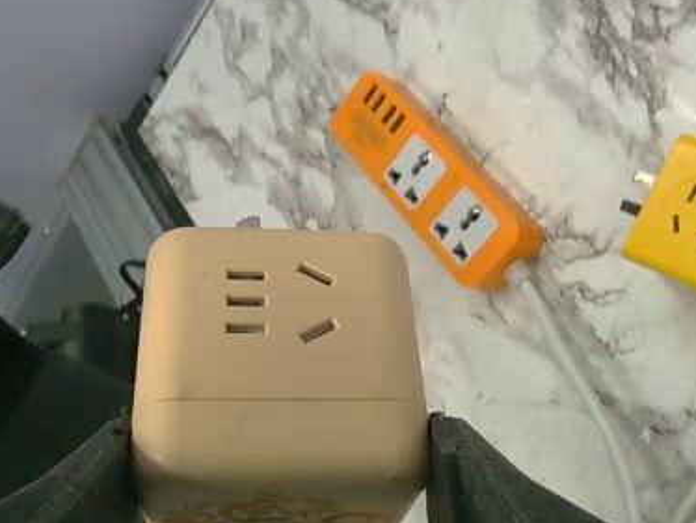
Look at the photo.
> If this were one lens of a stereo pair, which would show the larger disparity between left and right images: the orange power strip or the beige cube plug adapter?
The beige cube plug adapter
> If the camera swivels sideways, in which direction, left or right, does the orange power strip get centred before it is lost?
Right
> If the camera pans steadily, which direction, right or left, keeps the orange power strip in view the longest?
Right
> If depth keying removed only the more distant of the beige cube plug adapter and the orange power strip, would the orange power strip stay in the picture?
No
